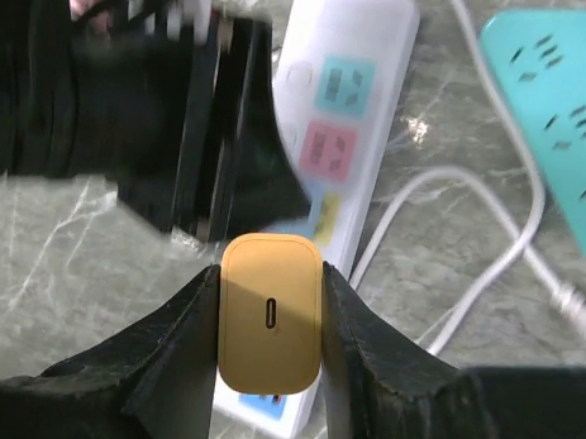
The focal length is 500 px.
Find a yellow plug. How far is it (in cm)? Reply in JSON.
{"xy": [271, 289], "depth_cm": 13.4}
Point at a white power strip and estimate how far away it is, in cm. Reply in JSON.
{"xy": [349, 38], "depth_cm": 30.9}
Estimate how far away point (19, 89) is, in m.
0.154
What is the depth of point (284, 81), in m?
0.328
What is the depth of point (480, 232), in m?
0.314
